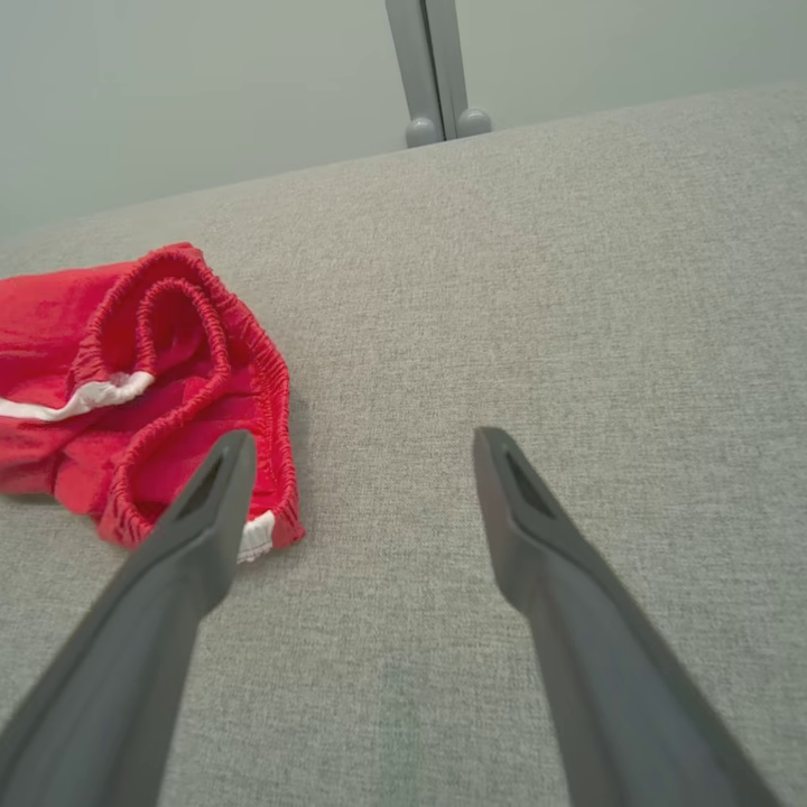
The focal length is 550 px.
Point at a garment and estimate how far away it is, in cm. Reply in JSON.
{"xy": [77, 373], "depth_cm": 20.8}
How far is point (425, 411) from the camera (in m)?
0.224
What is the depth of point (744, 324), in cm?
20.9
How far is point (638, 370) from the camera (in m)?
0.209
